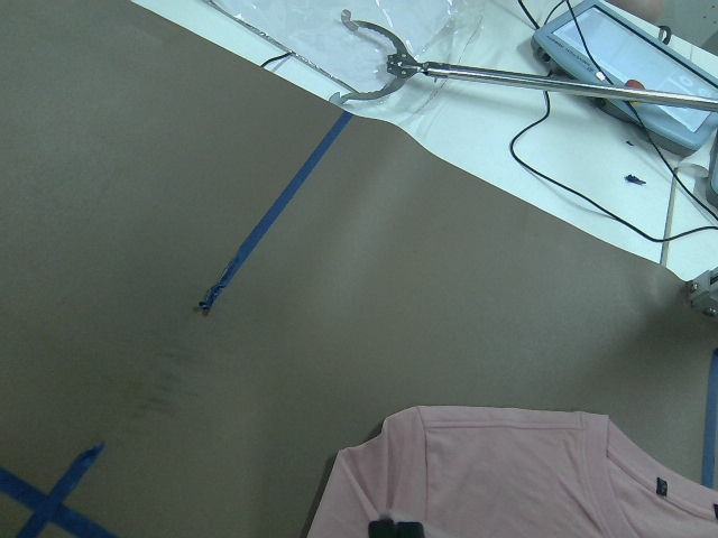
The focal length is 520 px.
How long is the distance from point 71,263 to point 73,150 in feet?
0.357

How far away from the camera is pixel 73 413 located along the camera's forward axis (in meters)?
0.326

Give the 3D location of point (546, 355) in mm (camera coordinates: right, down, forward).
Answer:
(152, 68, 423)

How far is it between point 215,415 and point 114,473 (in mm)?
66

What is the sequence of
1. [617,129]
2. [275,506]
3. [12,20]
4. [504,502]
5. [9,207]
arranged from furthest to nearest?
[617,129], [12,20], [9,207], [504,502], [275,506]

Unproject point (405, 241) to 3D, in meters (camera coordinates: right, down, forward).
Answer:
(0.040, -0.026, 0.451)

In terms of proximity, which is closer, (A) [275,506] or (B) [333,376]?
(A) [275,506]

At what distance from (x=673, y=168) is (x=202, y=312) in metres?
0.703

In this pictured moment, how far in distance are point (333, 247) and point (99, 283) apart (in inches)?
6.97

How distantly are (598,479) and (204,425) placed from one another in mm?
281

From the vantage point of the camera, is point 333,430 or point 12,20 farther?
point 12,20

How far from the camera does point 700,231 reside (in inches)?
27.45

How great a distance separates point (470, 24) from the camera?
0.831 metres

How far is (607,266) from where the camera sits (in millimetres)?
487

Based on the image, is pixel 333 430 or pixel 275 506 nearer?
pixel 275 506

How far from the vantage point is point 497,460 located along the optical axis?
0.368m

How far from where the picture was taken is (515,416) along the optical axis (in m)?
0.389

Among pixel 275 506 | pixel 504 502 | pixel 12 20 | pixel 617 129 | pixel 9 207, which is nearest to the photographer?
pixel 275 506

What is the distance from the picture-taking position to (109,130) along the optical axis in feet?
1.454

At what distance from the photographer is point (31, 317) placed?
350 mm

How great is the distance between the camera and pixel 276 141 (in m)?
0.478

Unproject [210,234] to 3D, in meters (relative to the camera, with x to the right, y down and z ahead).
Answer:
(-0.118, -0.029, 0.412)

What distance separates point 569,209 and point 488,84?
0.230 meters
